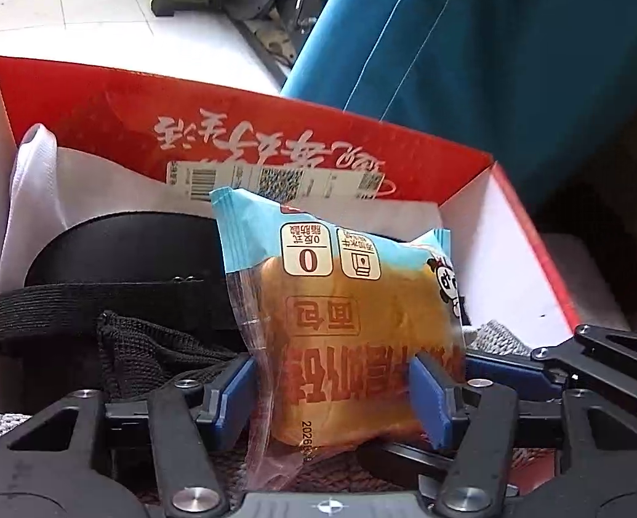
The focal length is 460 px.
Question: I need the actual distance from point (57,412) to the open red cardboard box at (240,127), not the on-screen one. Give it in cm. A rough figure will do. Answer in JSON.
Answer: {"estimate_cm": 18}

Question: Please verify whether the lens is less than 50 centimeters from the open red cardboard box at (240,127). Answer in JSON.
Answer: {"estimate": true}

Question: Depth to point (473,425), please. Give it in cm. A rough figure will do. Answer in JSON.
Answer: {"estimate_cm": 8}

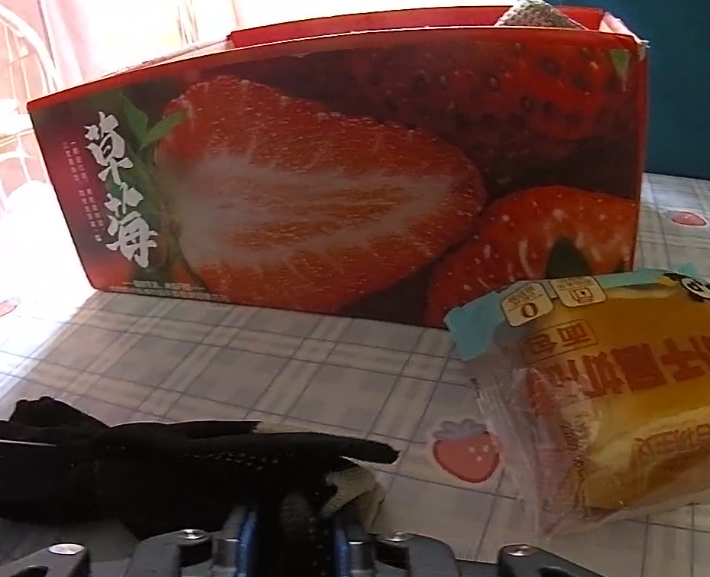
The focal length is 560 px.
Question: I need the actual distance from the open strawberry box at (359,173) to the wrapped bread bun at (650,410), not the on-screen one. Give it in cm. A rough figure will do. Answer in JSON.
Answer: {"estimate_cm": 14}

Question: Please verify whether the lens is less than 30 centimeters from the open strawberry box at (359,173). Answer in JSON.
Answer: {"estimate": true}

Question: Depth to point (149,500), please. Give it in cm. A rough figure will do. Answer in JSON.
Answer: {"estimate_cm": 16}

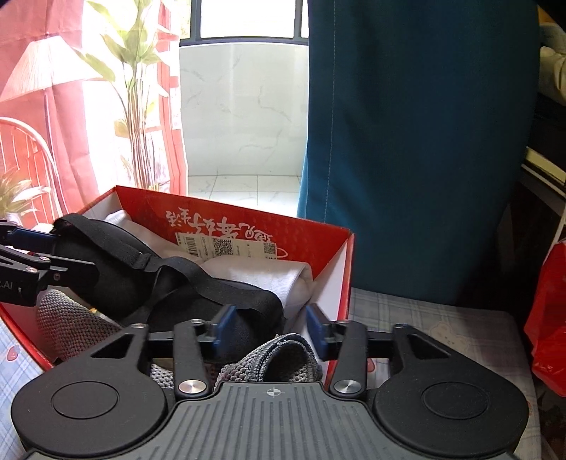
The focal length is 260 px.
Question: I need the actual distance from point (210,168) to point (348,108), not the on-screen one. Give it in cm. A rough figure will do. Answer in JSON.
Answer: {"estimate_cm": 181}

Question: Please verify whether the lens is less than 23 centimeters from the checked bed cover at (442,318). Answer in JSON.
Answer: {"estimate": false}

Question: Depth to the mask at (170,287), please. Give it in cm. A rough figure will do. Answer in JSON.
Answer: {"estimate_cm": 21}

